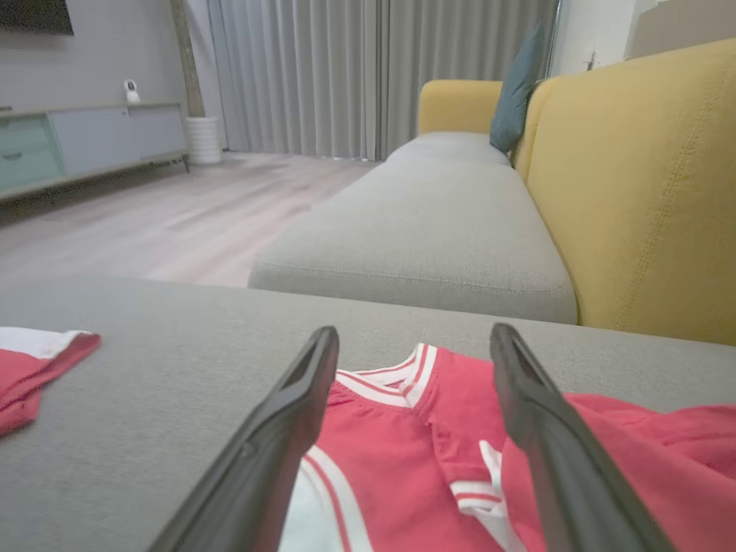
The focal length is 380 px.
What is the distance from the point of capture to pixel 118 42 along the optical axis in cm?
282.9

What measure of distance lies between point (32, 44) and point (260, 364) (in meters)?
3.004

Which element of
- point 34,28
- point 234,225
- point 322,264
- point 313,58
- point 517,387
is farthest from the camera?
point 313,58

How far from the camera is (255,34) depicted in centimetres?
362.1

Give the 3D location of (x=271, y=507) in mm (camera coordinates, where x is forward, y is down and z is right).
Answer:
(65, 41, -17)

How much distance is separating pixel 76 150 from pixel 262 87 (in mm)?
1994

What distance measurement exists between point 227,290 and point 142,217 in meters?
1.856

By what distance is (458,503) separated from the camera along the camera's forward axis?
0.183 meters

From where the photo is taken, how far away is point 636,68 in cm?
59.0

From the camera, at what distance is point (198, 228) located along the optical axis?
1.885 m

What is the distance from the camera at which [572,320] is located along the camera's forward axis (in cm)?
56.1

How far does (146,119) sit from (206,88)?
3.986 feet

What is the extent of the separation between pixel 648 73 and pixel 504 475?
624 mm

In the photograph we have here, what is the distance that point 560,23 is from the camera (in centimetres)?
274.3

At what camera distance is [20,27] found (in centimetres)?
216.0

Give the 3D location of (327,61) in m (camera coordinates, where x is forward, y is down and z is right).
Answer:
(3.537, -1.893, -0.345)

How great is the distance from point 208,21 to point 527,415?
445.0 cm

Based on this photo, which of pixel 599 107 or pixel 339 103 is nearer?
pixel 599 107

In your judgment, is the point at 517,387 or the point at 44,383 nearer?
the point at 517,387

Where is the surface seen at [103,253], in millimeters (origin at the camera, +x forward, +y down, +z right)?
(1605, -86, -1043)

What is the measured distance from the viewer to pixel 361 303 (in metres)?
0.456

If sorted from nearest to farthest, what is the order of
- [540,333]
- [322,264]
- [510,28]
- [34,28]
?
[540,333], [322,264], [34,28], [510,28]

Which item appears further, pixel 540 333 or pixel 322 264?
pixel 322 264
